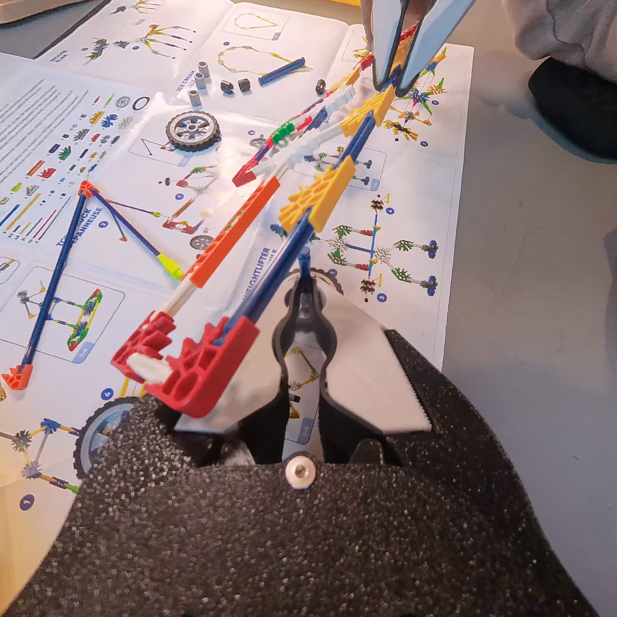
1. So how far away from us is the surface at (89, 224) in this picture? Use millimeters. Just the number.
195
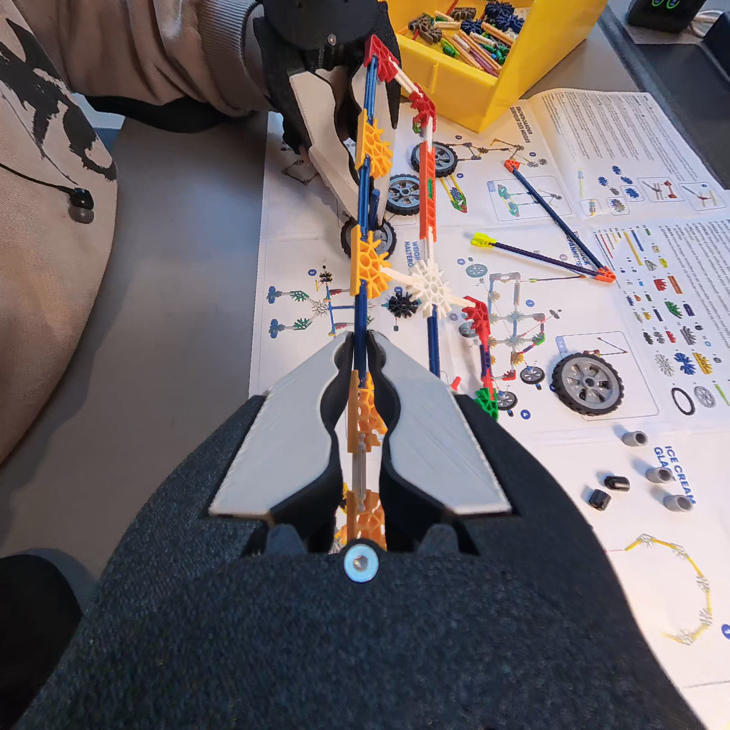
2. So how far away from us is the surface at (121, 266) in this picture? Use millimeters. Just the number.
252
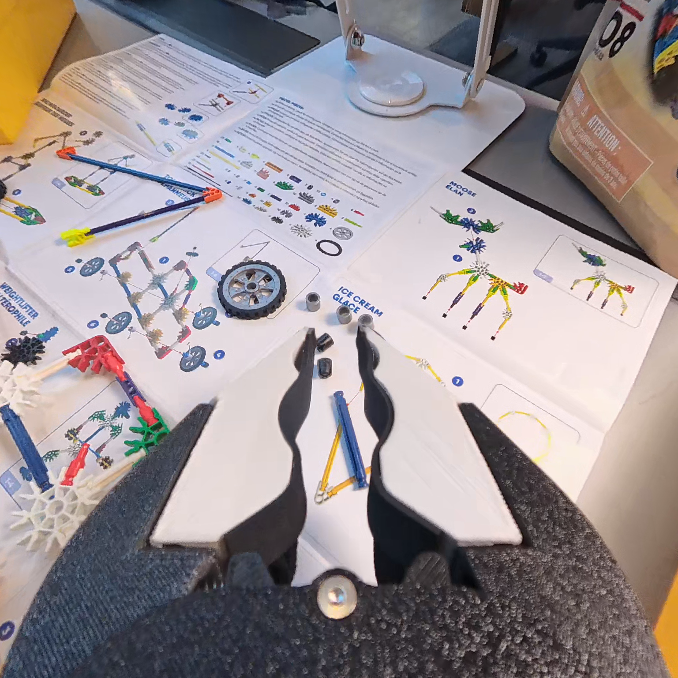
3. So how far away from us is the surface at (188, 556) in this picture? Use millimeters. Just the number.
57
